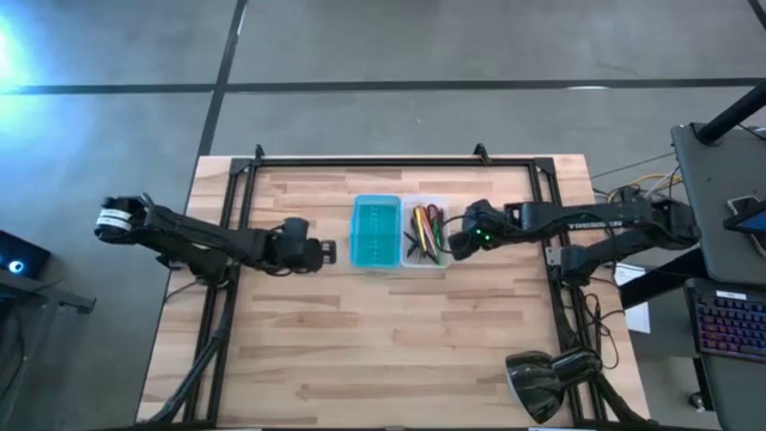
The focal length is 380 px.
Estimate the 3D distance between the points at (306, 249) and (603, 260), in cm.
65.2
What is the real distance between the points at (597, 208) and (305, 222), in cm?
61.9
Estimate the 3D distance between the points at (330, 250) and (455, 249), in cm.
28.9
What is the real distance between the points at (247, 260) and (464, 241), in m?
0.480
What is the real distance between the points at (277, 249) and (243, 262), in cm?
7.1
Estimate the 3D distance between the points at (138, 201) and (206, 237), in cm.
13.8
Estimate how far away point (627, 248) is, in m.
0.777
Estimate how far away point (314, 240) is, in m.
0.943
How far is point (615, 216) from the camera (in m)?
0.689
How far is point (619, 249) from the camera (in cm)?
79.5
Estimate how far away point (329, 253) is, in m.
0.892
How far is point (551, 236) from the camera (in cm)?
75.6
